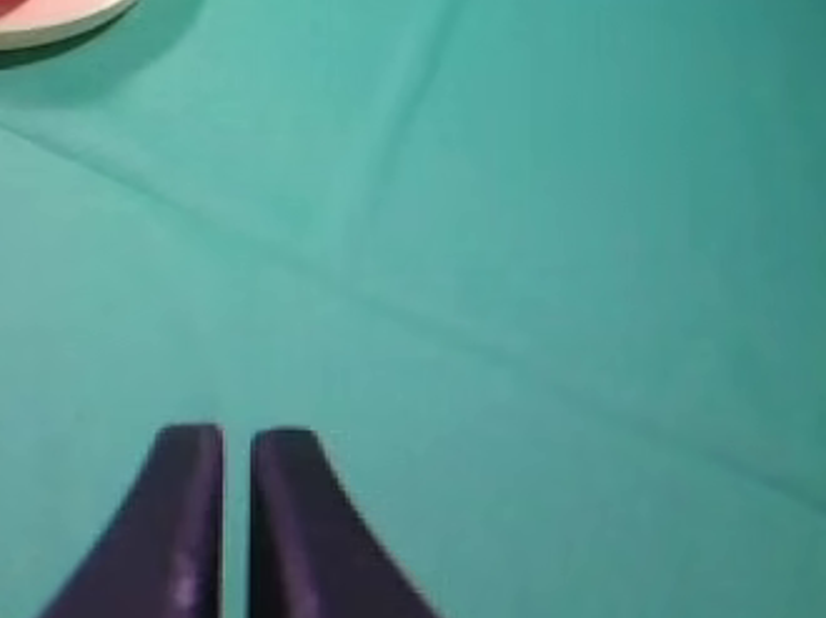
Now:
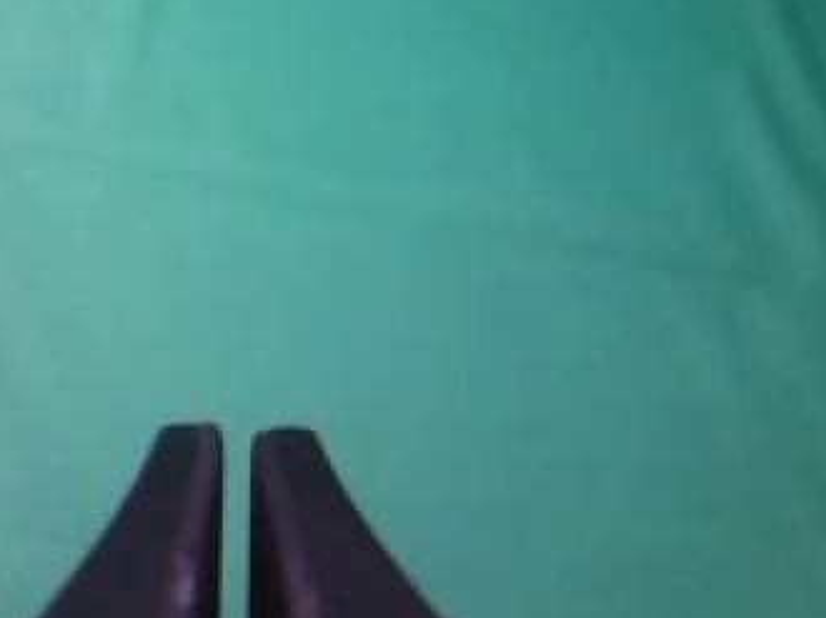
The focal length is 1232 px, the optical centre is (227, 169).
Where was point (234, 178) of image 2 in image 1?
[447, 328]
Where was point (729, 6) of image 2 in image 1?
out of view
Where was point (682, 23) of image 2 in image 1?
out of view
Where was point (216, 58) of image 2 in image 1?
[449, 200]
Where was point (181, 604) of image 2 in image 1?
on the gripper
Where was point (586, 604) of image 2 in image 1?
out of view
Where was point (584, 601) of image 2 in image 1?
out of view
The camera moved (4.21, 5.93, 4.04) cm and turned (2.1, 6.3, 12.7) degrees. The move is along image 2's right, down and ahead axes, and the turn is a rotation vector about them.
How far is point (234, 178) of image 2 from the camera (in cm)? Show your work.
Match in image 1: (447, 328)
Lens distortion: small
Corrected for the turn = (447, 328) rotated by (-2.1, -6.3, -12.7) degrees = (345, 334)
Parallax in y = 334 - 178 = 156 px
Pixels from centre = 334 - 169 = 165 px
Depth = (focal length * move down - pixels from centre * move ahead) / parallax = (1232 * 5.93 - 165 * 4.04) / 156 = (7305.76 - 666.6) / 156 = 6639.16 / 156 = 42.6 cm
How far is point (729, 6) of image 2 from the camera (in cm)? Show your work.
Match in image 1: out of view, so can't triangulate
Depth by eye ≈ 51.1 cm
